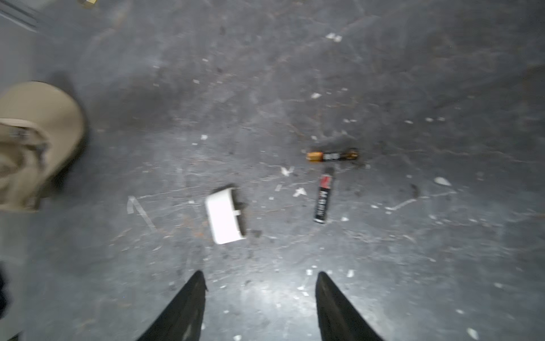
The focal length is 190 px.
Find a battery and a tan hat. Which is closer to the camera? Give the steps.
Battery: at (326, 180), depth ≈ 17.9 cm
Tan hat: at (42, 124), depth ≈ 34.9 cm
Compare the depths: 17.9 < 34.9
Closer to the camera: battery
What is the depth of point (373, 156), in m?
0.17
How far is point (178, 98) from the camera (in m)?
0.26
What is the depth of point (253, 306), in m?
0.21
